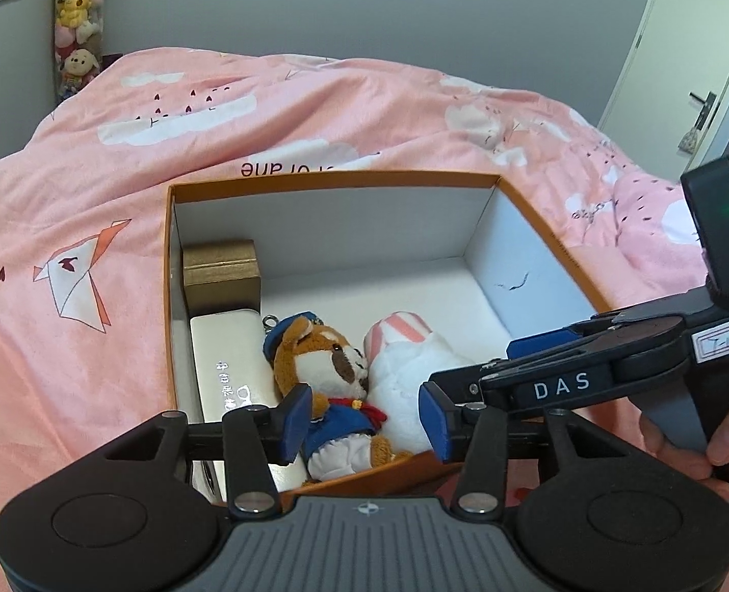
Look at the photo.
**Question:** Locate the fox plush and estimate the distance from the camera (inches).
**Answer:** [333, 373], 8.9 inches

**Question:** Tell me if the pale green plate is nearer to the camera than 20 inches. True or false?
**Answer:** Not in the image.

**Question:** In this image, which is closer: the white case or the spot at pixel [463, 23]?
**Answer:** The white case.

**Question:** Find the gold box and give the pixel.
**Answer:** [222, 276]

